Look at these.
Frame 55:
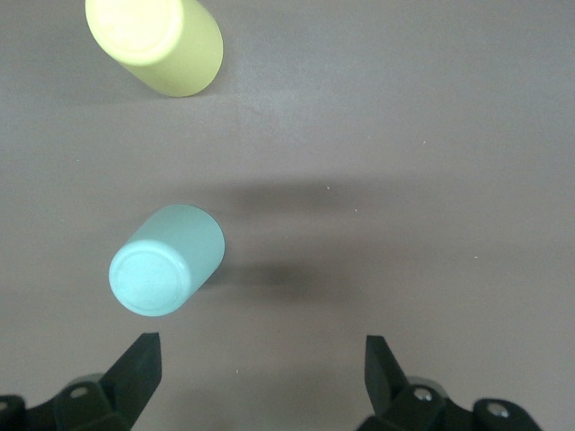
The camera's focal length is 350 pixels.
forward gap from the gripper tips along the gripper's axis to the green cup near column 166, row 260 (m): 0.070
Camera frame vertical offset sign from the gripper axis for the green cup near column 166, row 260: up
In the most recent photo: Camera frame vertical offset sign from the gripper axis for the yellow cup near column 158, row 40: up
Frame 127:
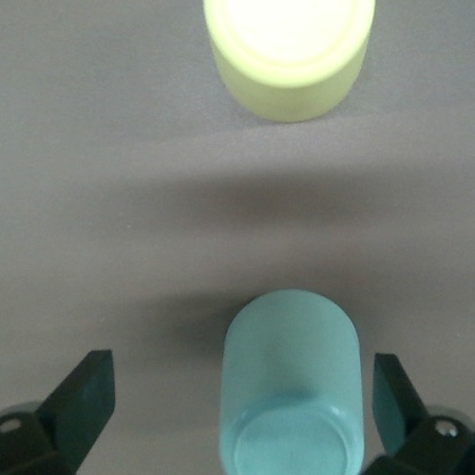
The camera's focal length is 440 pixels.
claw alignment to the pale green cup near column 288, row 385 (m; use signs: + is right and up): (0.015, -0.009)
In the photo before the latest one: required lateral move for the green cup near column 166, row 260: left
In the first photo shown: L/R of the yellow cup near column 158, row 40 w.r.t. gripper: left
